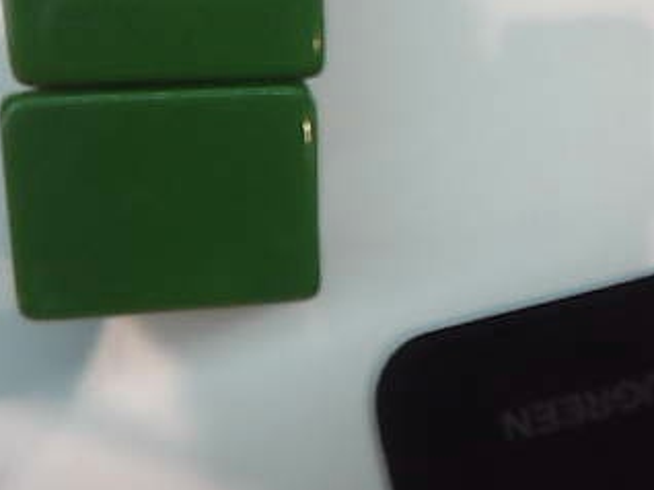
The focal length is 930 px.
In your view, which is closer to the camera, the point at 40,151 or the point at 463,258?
the point at 40,151

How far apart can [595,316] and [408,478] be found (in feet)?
0.163

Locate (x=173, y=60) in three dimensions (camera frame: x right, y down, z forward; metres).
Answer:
(-0.021, -0.026, 0.129)

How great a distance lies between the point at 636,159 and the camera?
0.613 feet

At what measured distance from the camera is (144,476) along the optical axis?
0.612 ft

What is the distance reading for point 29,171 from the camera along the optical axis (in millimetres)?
130

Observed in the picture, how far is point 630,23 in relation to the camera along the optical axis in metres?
0.181

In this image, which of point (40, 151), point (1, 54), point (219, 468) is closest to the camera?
point (40, 151)

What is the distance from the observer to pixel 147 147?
0.429 ft

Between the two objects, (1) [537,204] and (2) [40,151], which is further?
(1) [537,204]

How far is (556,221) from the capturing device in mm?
187

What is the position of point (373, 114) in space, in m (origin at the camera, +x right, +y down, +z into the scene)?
(0.009, -0.025, 0.179)

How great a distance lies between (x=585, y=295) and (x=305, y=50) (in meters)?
0.088

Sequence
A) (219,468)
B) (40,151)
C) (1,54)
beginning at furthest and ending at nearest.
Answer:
1. (219,468)
2. (1,54)
3. (40,151)

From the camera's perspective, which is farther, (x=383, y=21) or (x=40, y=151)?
(x=383, y=21)

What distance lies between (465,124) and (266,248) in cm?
6.3

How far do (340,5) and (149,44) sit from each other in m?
0.056

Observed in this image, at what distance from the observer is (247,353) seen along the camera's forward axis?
0.184m

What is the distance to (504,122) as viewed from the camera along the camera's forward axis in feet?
0.597

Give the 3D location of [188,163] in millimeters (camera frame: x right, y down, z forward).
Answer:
(-20, -12, 132)

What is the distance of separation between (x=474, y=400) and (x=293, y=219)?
72 millimetres

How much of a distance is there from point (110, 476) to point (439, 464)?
0.213 feet

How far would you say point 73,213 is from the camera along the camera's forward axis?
13.1 centimetres
